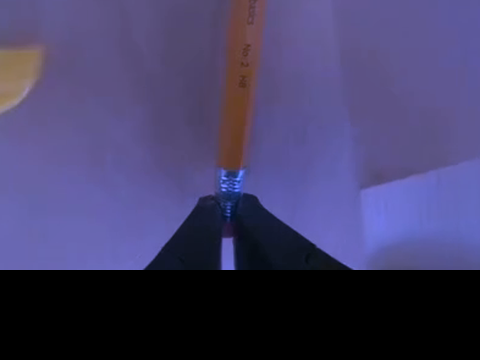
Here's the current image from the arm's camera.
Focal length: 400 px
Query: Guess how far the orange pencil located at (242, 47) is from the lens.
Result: The orange pencil located at (242, 47) sits about 9.2 cm away.
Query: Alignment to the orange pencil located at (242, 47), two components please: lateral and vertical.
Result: Slide 0.3 cm to the right and 4.5 cm up.
